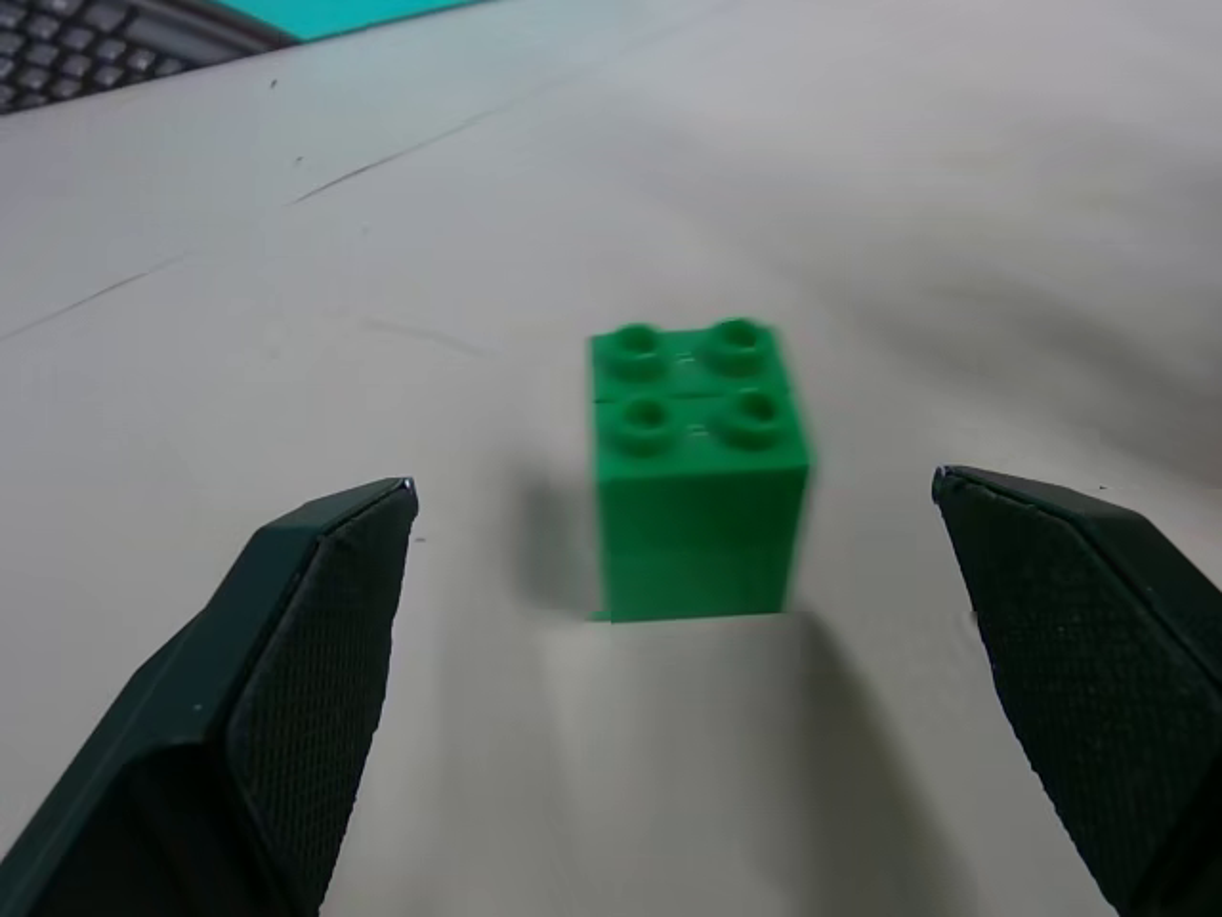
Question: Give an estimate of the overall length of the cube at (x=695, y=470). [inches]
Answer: around 1.8 in

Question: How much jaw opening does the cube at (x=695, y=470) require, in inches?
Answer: around 1.1 in

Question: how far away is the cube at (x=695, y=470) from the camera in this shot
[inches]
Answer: around 4.0 in

